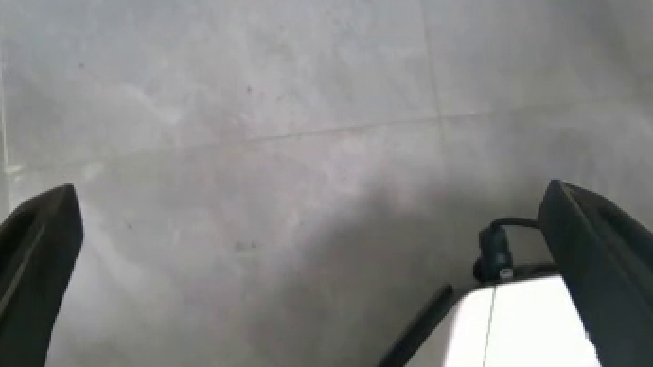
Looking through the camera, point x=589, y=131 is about 79.5 cm away.
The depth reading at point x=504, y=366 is 53.5 cm.
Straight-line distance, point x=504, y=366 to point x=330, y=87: 41.0 cm.
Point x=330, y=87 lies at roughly 80.0 cm from the camera.
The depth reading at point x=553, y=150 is 79.0 cm.
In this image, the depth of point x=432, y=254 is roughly 76.7 cm.
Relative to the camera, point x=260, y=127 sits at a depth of 79.0 cm.
